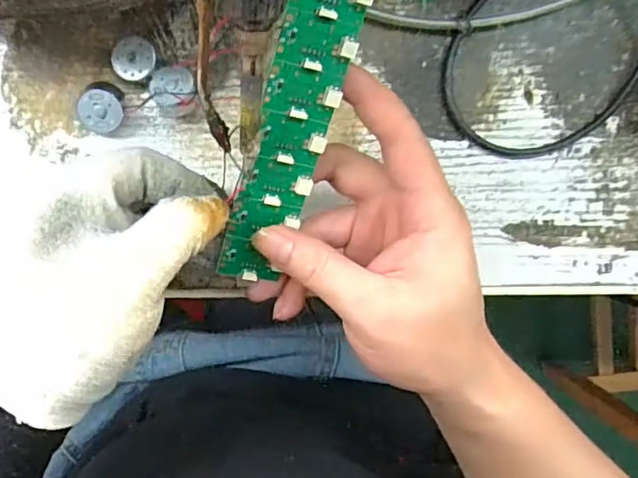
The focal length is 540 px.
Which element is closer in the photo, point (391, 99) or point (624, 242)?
point (391, 99)

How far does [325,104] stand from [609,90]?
0.602 feet

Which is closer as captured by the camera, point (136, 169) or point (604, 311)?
point (136, 169)

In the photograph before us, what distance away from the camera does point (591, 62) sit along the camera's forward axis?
317 mm

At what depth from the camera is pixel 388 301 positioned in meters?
0.228

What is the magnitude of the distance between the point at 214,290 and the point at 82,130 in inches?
4.54

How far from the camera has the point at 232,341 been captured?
1.407ft

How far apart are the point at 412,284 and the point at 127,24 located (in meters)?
0.200

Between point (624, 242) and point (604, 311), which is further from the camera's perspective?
point (604, 311)

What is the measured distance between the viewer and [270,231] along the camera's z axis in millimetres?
237

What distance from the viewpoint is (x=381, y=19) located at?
29.6cm

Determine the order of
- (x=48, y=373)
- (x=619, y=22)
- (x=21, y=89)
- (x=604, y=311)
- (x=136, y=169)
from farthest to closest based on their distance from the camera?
(x=604, y=311) > (x=619, y=22) > (x=21, y=89) > (x=136, y=169) > (x=48, y=373)

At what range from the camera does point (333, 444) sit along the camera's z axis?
376 millimetres

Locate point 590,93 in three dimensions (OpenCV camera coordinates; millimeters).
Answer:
(146, -80, 316)

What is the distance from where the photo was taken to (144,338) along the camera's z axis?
0.667 ft

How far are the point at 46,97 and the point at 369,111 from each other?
0.583 ft

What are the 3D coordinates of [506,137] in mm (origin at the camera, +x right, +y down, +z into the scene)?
(102, -57, 315)

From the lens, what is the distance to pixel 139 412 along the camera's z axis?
406 mm

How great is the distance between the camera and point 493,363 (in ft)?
0.831

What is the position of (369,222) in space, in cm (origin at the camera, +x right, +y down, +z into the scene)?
(2.3, -0.8, 26.1)

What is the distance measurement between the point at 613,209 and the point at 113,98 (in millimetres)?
283

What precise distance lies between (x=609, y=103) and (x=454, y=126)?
84mm

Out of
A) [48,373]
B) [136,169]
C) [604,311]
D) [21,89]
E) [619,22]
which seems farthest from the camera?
[604,311]
